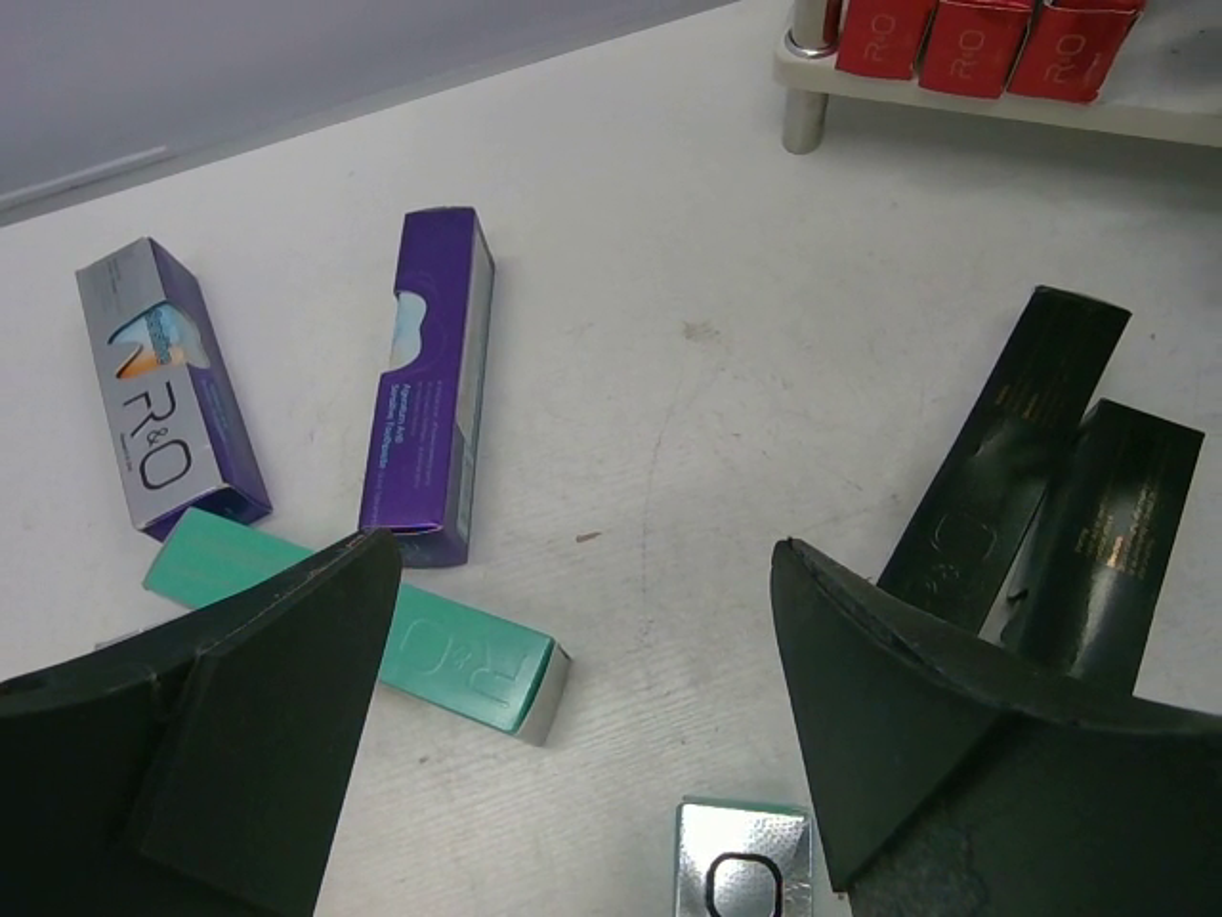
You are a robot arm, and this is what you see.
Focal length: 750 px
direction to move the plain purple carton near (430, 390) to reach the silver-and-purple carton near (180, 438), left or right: left
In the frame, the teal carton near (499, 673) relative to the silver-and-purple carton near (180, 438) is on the right.
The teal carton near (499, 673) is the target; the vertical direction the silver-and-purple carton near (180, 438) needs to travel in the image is down.
